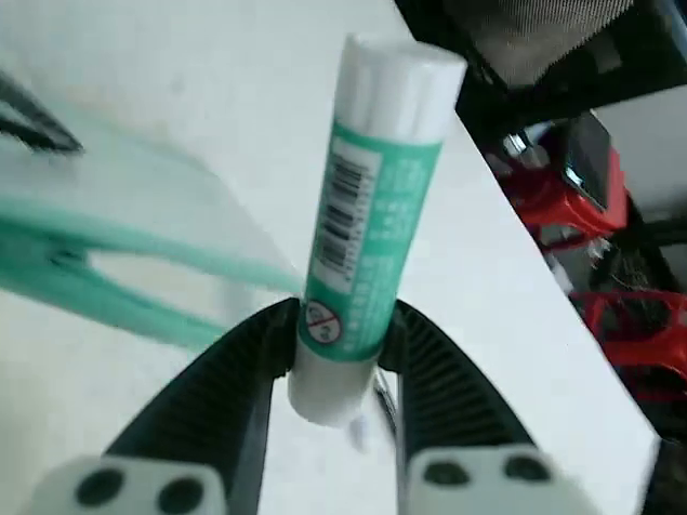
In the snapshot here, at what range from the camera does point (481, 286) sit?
1.771 ft

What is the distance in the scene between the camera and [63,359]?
299 mm

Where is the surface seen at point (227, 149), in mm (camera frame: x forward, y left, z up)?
(382, 90, 84)

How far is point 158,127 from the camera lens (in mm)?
355

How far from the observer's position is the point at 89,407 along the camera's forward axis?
30.2cm

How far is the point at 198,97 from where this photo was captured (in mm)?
376

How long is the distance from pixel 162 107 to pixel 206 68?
51 mm

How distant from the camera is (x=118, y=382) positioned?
0.316m

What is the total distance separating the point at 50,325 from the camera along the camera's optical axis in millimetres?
300

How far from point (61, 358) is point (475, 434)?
28.5 centimetres

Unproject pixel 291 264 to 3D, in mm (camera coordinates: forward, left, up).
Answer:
(399, 42, -6)

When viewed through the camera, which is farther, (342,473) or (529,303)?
(529,303)

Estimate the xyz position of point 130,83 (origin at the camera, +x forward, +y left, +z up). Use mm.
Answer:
(347, 150, 122)

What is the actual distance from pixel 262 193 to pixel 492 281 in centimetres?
29.4

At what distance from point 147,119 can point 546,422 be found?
507mm

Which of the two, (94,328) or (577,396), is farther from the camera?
(577,396)

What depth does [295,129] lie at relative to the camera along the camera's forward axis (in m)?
0.421

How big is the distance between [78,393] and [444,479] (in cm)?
28.7

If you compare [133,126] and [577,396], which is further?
[577,396]

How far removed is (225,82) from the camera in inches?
15.40

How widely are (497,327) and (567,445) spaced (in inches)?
6.53
